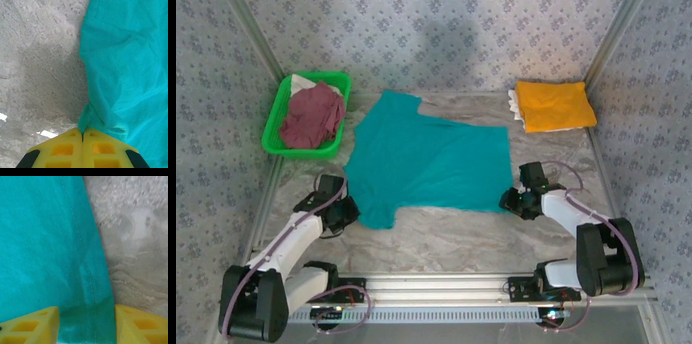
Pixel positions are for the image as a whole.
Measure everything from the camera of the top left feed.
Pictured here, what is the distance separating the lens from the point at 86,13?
10.4 centimetres

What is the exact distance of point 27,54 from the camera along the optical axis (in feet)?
0.321

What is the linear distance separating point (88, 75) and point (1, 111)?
0.234 feet

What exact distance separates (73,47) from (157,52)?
78 mm

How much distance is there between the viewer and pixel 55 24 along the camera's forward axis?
100mm

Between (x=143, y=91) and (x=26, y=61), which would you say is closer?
(x=26, y=61)

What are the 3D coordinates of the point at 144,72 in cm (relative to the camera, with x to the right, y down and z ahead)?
(5.4, -1.1, 12.5)

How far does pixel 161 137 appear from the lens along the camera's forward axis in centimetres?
14.6

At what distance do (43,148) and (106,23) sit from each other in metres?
0.099

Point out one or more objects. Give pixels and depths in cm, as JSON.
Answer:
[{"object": "teal cloth", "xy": [135, 70], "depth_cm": 12.1}]

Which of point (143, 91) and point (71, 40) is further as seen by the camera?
point (143, 91)

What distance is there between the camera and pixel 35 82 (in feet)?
0.338

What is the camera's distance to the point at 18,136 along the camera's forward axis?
10.6cm

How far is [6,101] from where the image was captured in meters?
0.099

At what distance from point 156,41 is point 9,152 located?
156mm

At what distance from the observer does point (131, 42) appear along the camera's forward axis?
11.6cm

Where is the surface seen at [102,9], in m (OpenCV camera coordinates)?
(0.015, -0.058, 0.108)
